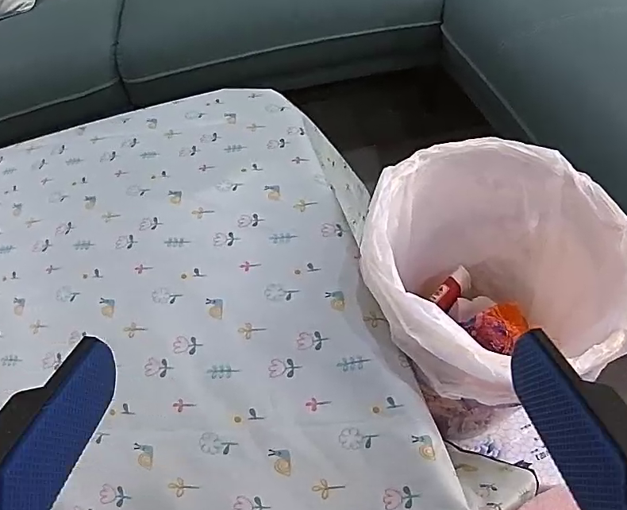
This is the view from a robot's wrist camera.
If you measured straight from the teal corner sofa at 290,10 to the flowered tablecloth at 29,280 with a ruler, what would you get, in millimeters?
My estimate is 717 mm.

I want to know how far pixel 496,72 is from pixel 54,218. I need it in millimeters.
I'd say 738 mm.

Is the gap between the camera and the flowered tablecloth at 29,280 smaller than 230 mm? Write 1 for yes and 0 for no.
0

